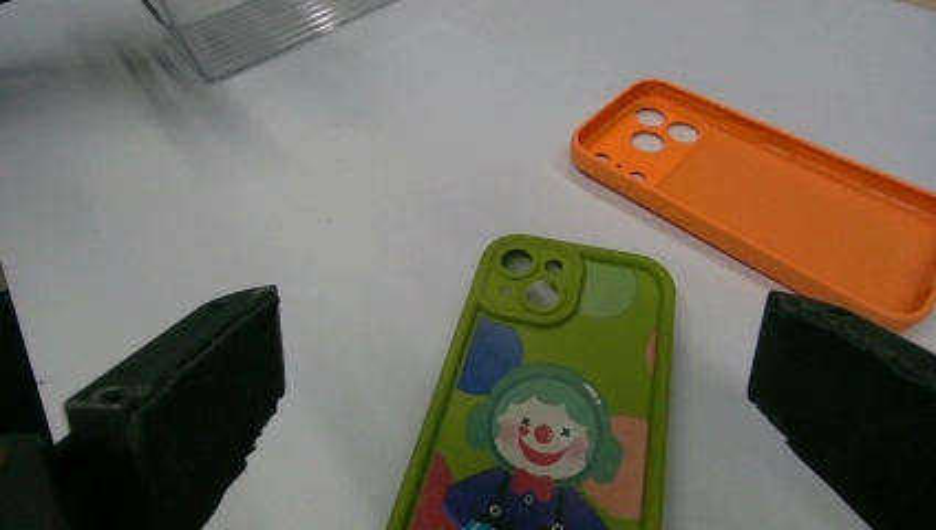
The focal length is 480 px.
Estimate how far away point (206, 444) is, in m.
0.064
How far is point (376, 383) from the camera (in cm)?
17.8
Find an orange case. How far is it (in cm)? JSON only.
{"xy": [831, 226], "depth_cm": 20.0}
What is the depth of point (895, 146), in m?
0.224
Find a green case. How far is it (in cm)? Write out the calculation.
Pixel: (541, 451)
Edges: (439, 381), (666, 394)
Size in pixels = √((666 - 439)² + (394 - 381)²) = 227 px
Actual size ≈ 7.4 cm
Distance = focal length × actual size / size in pixels = 480 × 7.4 / 227 = 15.6 cm
